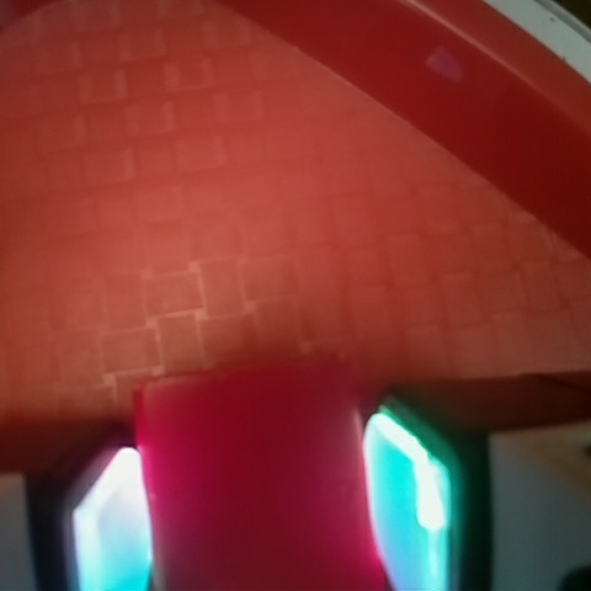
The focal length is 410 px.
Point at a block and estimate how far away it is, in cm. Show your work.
Location: (253, 480)
Edge pixels: (149, 503), (365, 471)
Size in the image = sqrt((365 - 149)**2 + (503 - 471)**2) = 218 px
Physical size ~ 2.9 cm
Depth = focal length * physical size / size in the image = 410 * 2.9 / 218 = 5.5 cm
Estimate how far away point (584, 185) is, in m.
0.065
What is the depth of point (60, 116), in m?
0.072
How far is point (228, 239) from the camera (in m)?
0.071
